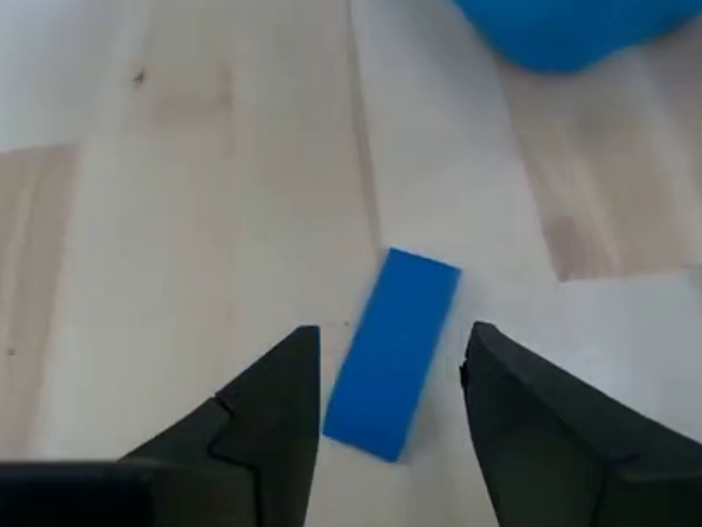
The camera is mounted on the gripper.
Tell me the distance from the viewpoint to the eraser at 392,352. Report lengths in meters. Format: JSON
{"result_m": 0.138}
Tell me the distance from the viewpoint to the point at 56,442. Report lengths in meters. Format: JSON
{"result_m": 0.139}
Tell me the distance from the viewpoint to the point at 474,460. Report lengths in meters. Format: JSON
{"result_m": 0.127}
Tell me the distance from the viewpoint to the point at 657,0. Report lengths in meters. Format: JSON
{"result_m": 0.158}
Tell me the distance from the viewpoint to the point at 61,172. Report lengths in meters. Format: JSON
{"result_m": 0.182}
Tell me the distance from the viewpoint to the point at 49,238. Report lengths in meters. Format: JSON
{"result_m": 0.170}
